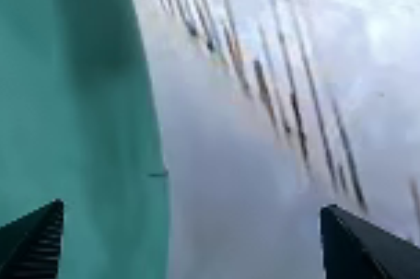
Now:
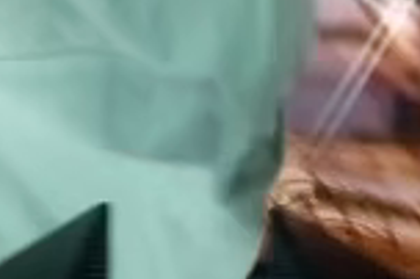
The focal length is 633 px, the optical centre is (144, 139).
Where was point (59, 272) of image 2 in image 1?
on the gripper
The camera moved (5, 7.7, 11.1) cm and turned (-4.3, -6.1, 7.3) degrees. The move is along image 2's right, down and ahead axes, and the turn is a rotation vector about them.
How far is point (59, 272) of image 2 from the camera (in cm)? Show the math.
In image 1: it moves with the camera, so can't triangulate
Estimated depth ~ 13.0 cm
